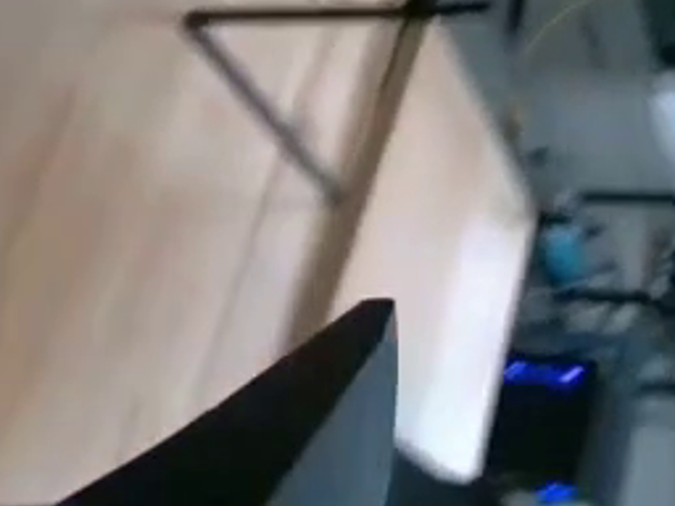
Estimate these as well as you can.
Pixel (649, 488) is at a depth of 309.8 centimetres.
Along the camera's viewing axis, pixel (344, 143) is 63.4 centimetres out.
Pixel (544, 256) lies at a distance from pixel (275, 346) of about 293.1 centimetres.
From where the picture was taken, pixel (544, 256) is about 337.6 centimetres away.
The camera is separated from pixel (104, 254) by 44.8 centimetres.
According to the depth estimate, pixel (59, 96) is 41.5 centimetres from the camera.
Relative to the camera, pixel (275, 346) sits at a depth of 57.9 centimetres.
